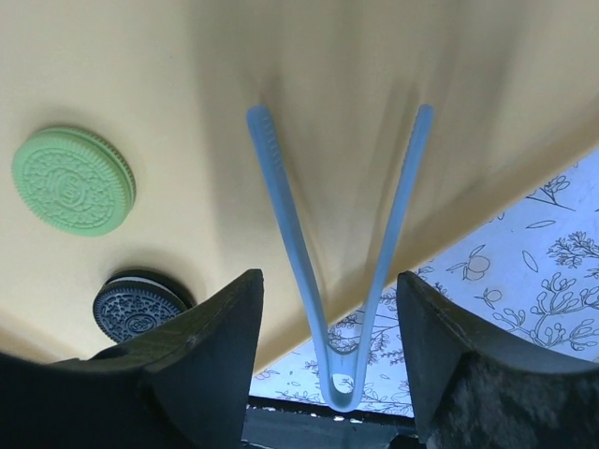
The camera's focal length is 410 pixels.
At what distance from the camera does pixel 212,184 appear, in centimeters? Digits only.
16.5

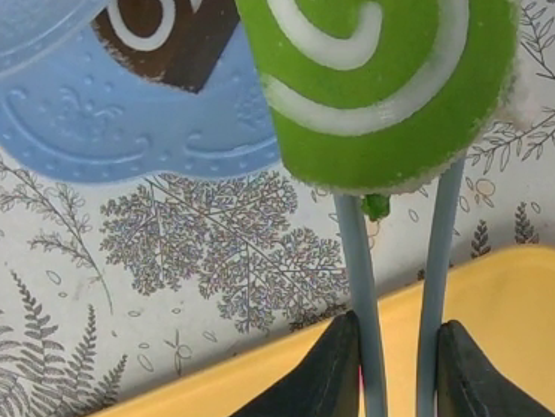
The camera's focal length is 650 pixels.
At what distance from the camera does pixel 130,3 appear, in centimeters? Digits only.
25.8

